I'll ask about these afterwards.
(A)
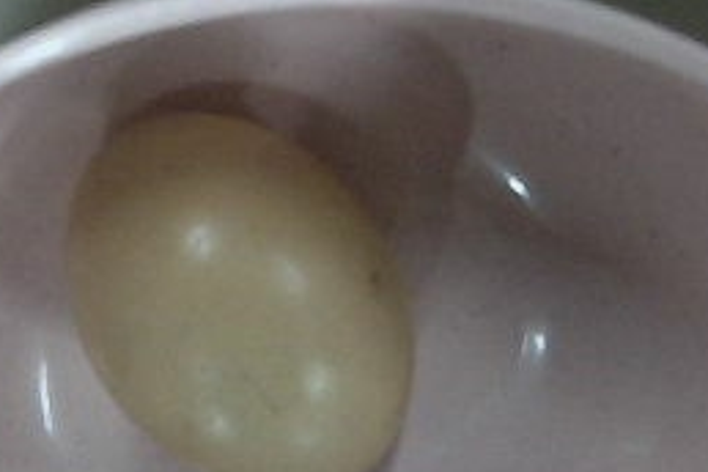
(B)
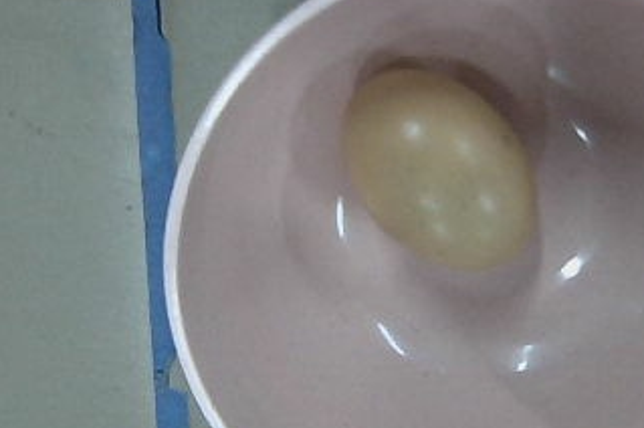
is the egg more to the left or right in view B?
Right.
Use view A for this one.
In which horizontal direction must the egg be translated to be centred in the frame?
Right.
